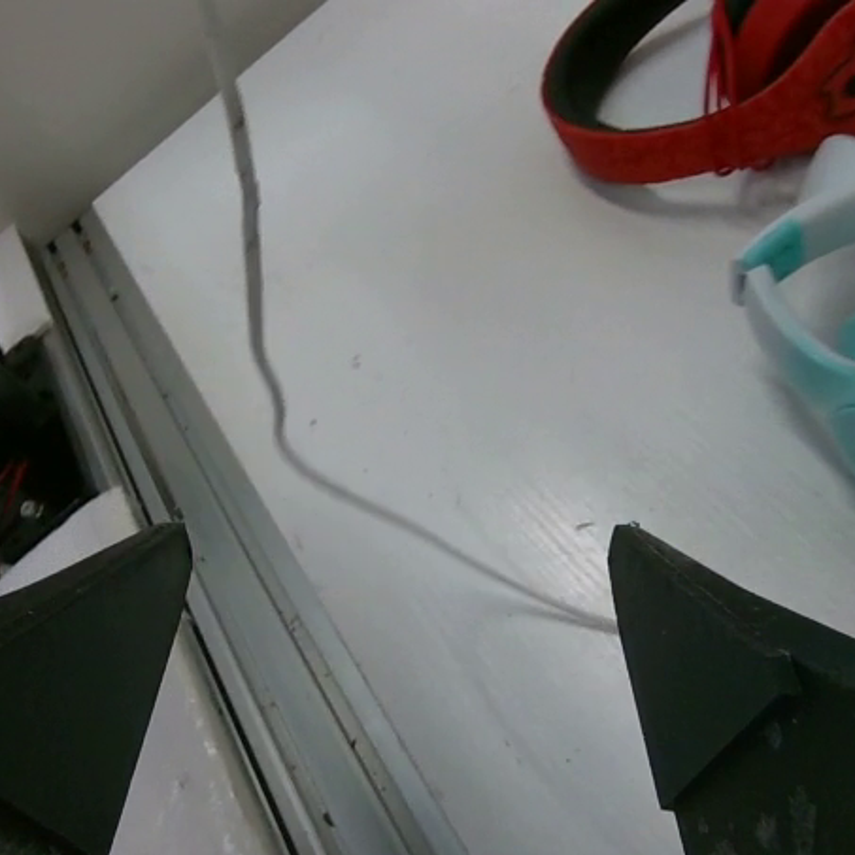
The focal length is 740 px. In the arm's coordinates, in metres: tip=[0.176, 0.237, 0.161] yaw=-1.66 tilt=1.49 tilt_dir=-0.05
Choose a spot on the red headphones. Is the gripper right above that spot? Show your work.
Red headphones: pixel (804, 70)
Spot straight below the gripper: (589, 720)
Offset right in the picture ≈ 0.131 m
Offset up in the picture ≈ 0.215 m
Picture right, in the arm's axes = (cos(yaw), sin(yaw)) = (cos(-1.66), sin(-1.66)) = (-0.089, -0.996)
Picture up, in the arm's axes = (-sin(yaw), cos(yaw)) = (0.996, -0.089)
Move = offset right × picture right + offset up × picture up = 0.131 × (-0.089, -0.996) + 0.215 × (0.996, -0.089) = (0.202, -0.150) m
Goal = tip + move = (0.176, 0.237) + (0.202, -0.150) = (0.378, 0.087) m
Length of the move = √(0.202² + (-0.150)²) = 0.252 m
Lined up (within 0.02 m)? 0.252 ≥ 0.02, so no
